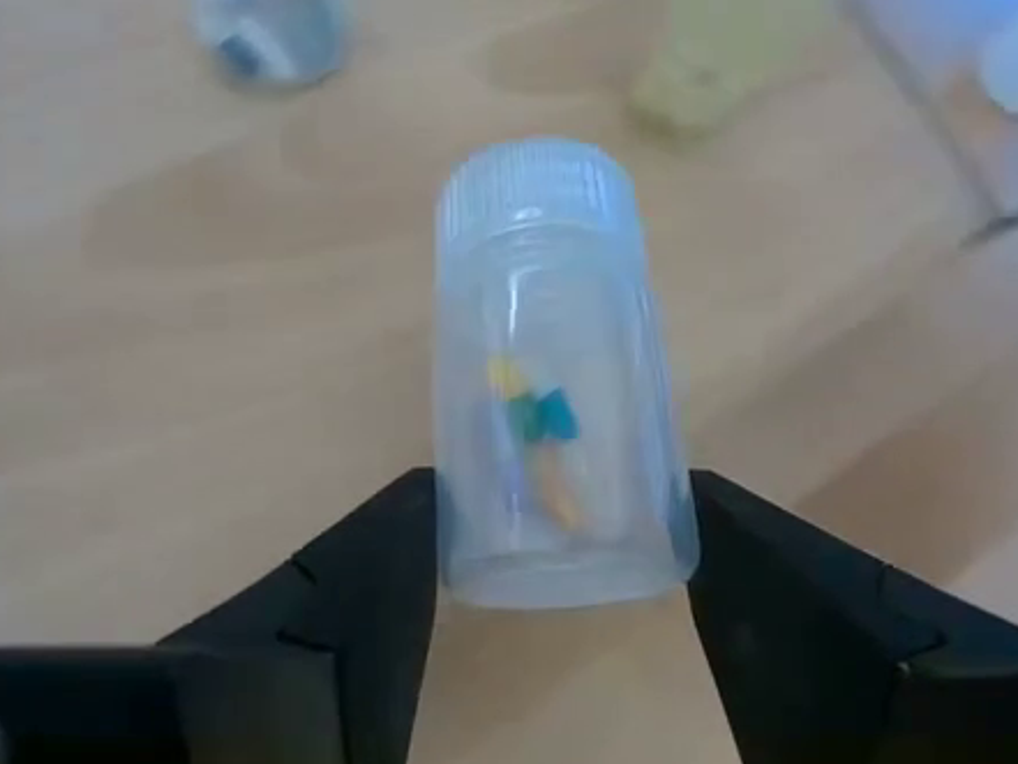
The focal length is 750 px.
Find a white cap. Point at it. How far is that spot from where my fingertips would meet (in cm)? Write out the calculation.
Where the fingertips would meet: at (563, 512), depth ≈ 11.0 cm
White cap: at (534, 190), depth ≈ 10.8 cm
Forward = object depth − fingertip depth = 10.8 − 11.0 = -0.2 cm
Right of the fingertips ≈ -0.4 cm
Down from the fingertips ≈ -4.7 cm
Total distance = √(forward² + right² + down²) = √((-0.2)² + (-0.4)² + (-4.7)²) = 4.7 cm
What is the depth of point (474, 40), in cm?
17.5
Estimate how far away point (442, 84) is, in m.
0.170
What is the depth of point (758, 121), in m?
0.191
